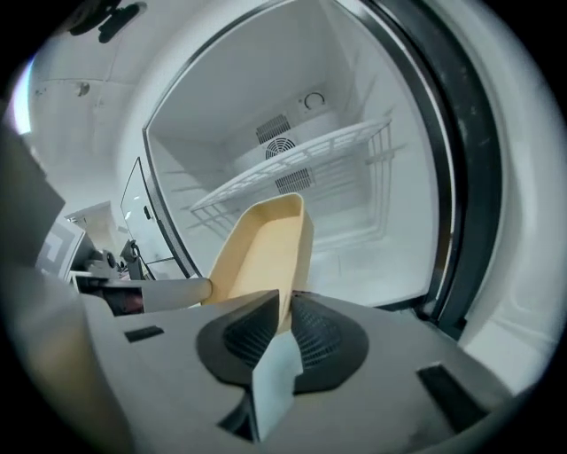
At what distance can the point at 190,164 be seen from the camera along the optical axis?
0.26 metres

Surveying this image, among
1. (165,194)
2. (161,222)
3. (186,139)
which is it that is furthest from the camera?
(161,222)

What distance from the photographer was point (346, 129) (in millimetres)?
120

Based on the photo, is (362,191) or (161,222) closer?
(362,191)

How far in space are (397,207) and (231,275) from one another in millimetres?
256

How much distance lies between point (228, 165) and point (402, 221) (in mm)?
428

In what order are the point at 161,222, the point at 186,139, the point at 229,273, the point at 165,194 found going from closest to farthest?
the point at 229,273, the point at 165,194, the point at 186,139, the point at 161,222

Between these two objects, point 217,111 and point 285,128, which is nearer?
point 217,111

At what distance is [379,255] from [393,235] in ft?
0.16

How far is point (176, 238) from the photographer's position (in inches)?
8.97

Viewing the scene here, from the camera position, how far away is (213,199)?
0.800 feet

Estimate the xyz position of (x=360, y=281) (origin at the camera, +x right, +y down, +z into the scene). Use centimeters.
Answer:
(13.0, 9.6, 20.2)

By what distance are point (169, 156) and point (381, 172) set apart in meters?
0.40

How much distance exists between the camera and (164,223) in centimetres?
85.1

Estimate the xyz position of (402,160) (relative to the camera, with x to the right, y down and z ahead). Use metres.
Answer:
(0.135, -0.074, 0.114)

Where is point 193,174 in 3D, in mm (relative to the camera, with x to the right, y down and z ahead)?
(-208, -118, 262)

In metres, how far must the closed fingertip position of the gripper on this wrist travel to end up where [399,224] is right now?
0.21

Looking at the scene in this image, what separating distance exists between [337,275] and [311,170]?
0.24 m

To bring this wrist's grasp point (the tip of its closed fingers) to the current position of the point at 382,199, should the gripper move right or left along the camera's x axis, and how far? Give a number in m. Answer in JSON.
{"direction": "right", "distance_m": 0.192}

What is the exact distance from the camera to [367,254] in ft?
0.80

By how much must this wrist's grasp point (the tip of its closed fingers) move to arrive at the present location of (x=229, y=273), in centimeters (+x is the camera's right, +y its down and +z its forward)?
(-6.4, 0.9, 5.3)

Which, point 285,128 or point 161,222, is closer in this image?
point 285,128

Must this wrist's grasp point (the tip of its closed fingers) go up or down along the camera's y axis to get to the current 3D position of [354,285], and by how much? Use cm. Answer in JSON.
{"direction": "down", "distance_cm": 4.8}

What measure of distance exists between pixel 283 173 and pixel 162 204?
0.917ft

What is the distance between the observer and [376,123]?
109 mm

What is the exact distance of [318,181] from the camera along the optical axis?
0.31 metres

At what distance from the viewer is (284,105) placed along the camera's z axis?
0.26 metres
